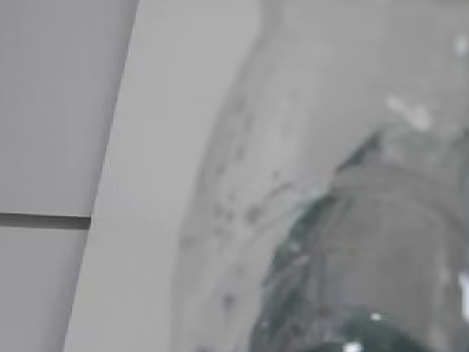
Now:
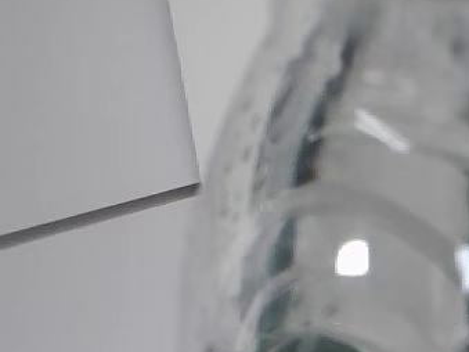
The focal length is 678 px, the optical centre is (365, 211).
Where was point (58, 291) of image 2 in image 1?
out of view
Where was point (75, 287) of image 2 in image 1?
out of view
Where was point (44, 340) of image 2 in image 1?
out of view
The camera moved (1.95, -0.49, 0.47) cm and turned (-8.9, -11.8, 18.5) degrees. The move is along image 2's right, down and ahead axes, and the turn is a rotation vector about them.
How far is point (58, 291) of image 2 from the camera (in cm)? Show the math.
Same point in image 1: out of view, so can't triangulate
Depth ≈ 38.9 cm
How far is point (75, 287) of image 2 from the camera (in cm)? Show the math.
Same point in image 1: out of view, so can't triangulate
Depth ≈ 39.5 cm
